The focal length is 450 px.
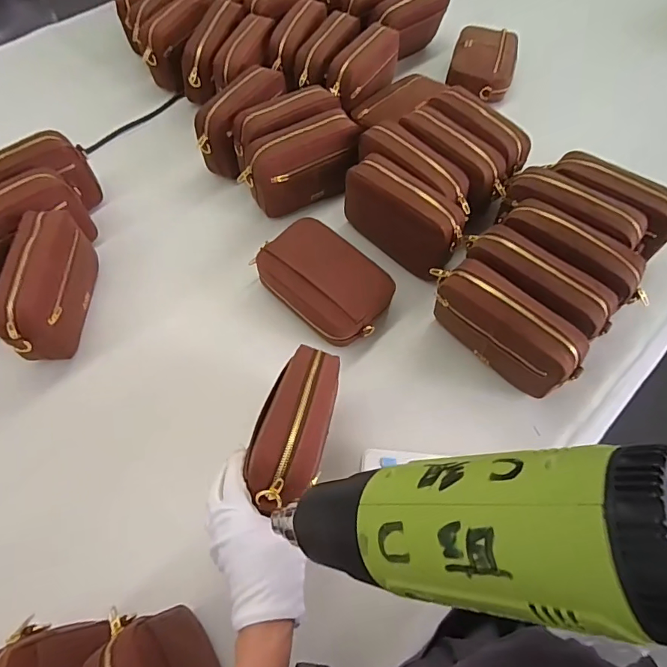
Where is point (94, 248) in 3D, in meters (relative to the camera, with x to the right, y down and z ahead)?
(-0.372, -0.132, 0.702)

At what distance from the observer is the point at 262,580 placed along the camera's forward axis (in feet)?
1.206

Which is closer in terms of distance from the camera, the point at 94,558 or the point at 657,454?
the point at 657,454

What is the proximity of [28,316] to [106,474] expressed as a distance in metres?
0.247

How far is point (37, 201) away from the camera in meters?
0.633

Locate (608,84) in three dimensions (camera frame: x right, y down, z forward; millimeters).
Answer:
(730, -662, 1201)

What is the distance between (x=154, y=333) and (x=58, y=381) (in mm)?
146

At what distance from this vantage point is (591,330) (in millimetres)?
537

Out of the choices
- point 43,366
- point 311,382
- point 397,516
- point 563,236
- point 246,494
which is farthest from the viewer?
point 43,366

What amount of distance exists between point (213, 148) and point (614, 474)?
72.9 centimetres

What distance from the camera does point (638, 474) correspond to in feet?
0.536

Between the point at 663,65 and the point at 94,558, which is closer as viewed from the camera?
the point at 94,558

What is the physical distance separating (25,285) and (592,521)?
0.631m

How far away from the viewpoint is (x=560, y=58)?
1.288 metres

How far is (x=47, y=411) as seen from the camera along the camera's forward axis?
0.643 m

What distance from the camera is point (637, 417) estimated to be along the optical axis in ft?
5.768

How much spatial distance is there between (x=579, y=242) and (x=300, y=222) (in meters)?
0.379

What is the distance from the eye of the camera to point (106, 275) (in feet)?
2.283

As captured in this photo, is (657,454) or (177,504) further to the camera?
(177,504)

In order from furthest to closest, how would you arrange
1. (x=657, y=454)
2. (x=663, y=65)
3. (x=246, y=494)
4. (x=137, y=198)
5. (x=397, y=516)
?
(x=663, y=65) > (x=137, y=198) > (x=246, y=494) > (x=397, y=516) > (x=657, y=454)

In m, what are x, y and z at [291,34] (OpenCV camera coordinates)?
(-0.077, -0.542, 0.818)

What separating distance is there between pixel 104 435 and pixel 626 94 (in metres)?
1.426

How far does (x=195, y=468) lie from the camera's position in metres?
0.667
